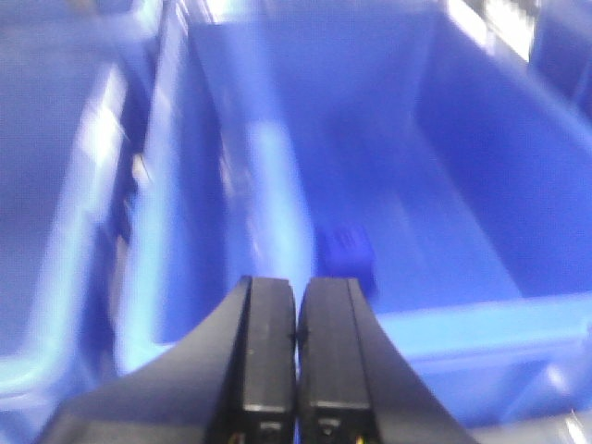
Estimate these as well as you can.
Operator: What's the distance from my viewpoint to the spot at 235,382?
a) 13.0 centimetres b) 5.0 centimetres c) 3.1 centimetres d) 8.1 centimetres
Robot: d)
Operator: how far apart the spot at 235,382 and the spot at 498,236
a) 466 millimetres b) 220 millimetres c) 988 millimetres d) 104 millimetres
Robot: a)
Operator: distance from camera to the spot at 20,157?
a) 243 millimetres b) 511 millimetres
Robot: b)
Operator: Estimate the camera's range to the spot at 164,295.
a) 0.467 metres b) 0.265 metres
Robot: b)
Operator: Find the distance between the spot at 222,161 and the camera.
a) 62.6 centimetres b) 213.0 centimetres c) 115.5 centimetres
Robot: a)
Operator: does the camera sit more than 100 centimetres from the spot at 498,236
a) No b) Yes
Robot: a)
